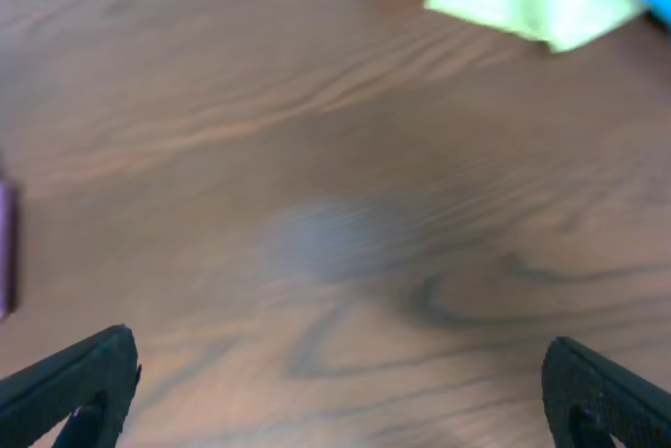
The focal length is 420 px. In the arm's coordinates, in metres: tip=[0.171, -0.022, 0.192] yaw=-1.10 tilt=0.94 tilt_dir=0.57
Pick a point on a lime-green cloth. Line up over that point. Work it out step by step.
Lime-green cloth: at (529, 5)
Going straight down, the gripper lands at: (379, 416)
Gap right in the picture ≈ 0.163 m
Gap up in the picture ≈ 0.359 m
Picture right, in the arm's axes = (cos(yaw), sin(yaw)) = (cos(-1.10), sin(-1.10)) = (0.454, -0.891)
Picture up, in the arm's axes = (-sin(yaw), cos(yaw)) = (0.891, 0.454)
Move = gap right * picture right + gap up * picture up = 0.163 * (0.454, -0.891) + 0.359 * (0.891, 0.454) = (0.394, 0.018) m
Target = tip + move = (0.171, -0.022) + (0.394, 0.018) = (0.565, -0.004) m
Length of the move = sqrt(0.394^2 + 0.018^2) = 0.394 m
Lined up before moving (within 0.02 m)? 0.394 >= 0.02, so no
